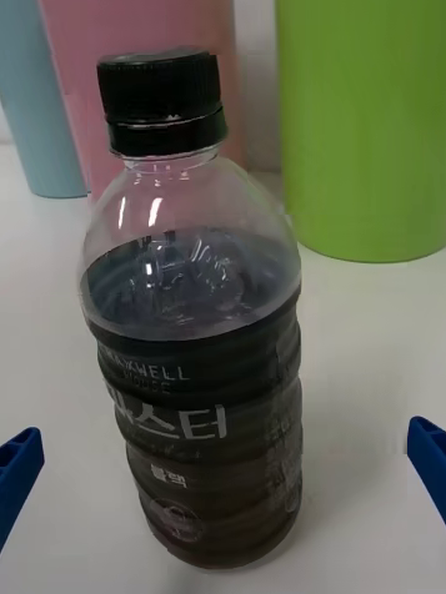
Point to the PET bottle, then give the depth in centimetres. Write unknown for anything that's not in the picture.
(193, 320), 13 cm
how far away is the lime green bin @ (389, 82) from the camera in this shot
(in centimetres) A rough figure will do. Just the number. Write unknown for anything that's not in the picture.
31
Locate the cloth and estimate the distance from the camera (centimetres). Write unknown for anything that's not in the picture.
unknown
How far is the pink bin @ (140, 1) from me, looking through this camera? (in centimetres) A rough figure will do. Just the number. Write unknown for anything that's not in the picture.
33
How far away does the spot at pixel (427, 65) sit from the point where this was shot? (in centimetres) A rough figure will do. Just the number.
31
